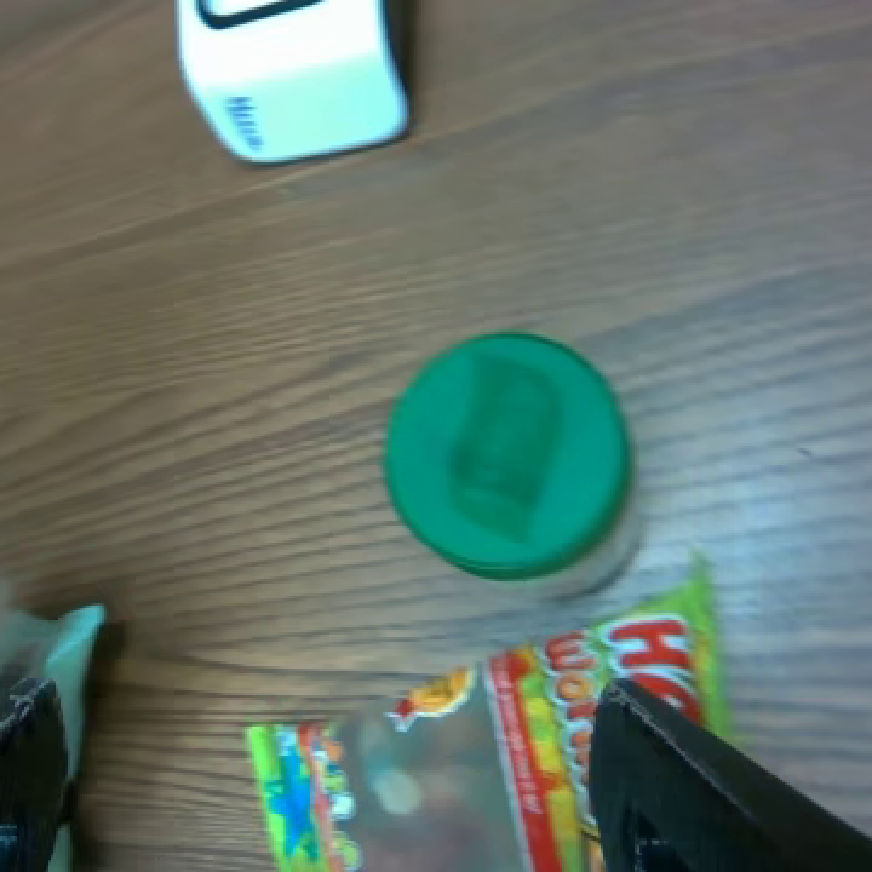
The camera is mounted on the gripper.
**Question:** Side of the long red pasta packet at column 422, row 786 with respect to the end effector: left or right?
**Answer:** right

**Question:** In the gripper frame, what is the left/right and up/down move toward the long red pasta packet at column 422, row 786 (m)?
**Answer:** right by 0.029 meters, then down by 0.123 meters

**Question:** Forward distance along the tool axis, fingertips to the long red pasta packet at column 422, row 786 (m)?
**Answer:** 0.098 meters

